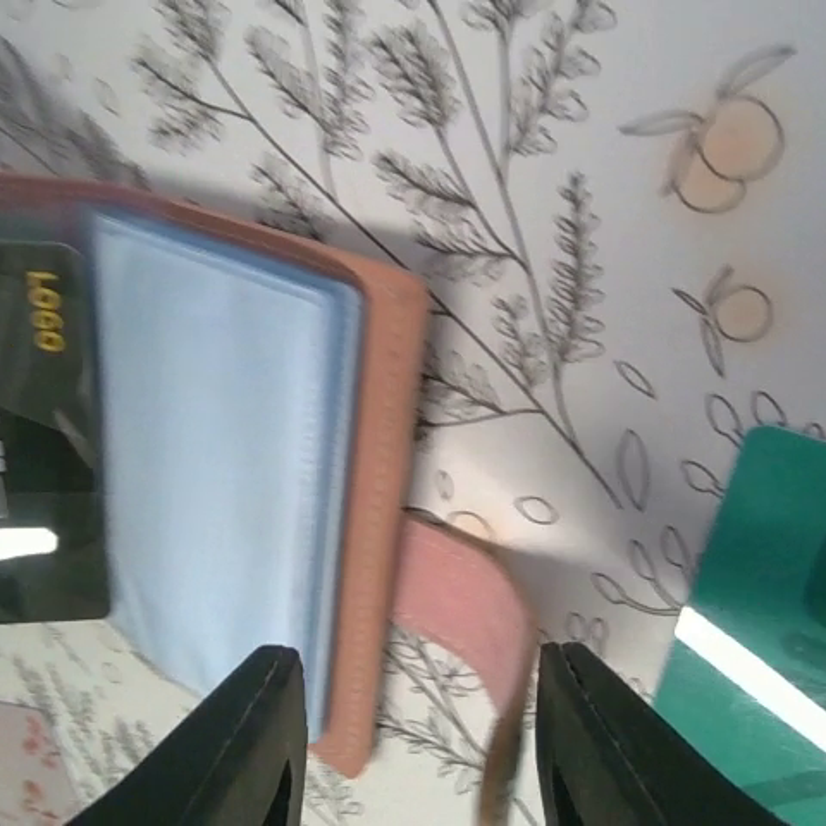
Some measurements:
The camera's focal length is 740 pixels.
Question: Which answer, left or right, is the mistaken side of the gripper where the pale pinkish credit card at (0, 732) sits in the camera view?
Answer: right

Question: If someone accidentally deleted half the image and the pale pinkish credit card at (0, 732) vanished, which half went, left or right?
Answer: left

